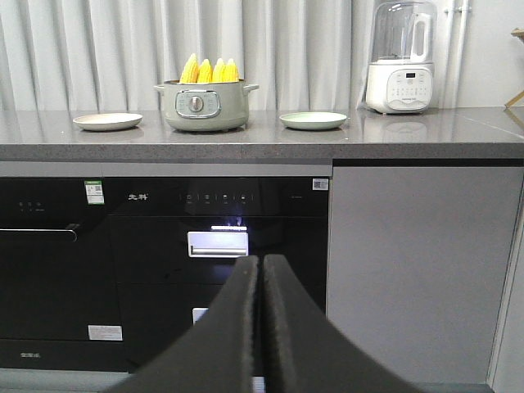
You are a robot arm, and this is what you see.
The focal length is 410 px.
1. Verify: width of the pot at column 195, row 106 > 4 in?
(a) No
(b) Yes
(b)
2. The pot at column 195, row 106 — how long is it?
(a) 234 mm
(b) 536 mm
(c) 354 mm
(a)
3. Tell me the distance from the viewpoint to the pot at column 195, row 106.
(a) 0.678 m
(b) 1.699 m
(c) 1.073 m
(c)
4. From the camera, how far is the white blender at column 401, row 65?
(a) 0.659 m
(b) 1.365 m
(b)
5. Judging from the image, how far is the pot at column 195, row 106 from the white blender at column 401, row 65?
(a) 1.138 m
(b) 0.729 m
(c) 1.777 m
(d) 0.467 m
(b)
